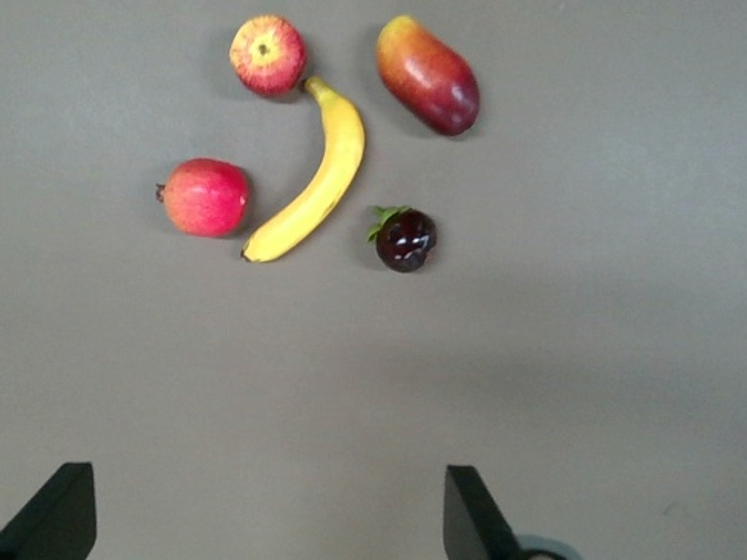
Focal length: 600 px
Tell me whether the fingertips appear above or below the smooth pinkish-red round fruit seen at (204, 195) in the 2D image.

below

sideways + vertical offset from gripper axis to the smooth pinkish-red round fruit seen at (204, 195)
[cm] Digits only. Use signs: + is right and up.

[-8.4, 9.8]

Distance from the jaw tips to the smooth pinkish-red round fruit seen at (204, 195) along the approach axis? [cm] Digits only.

39.2

